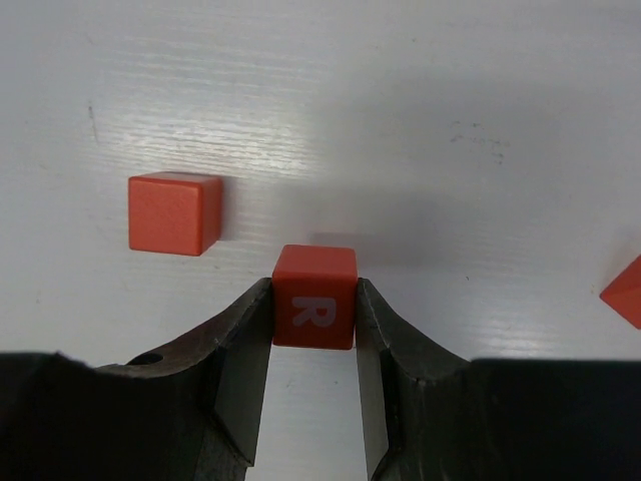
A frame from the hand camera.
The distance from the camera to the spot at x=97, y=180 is 17.9 cm.
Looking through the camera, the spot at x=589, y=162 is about 17.8 cm away.
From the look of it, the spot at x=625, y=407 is 3.1 cm from the camera.
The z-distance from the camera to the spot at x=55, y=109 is 17.2 cm.
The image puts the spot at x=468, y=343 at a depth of 19.7 cm.
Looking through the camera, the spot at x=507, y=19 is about 16.5 cm away.
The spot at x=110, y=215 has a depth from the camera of 18.3 cm.
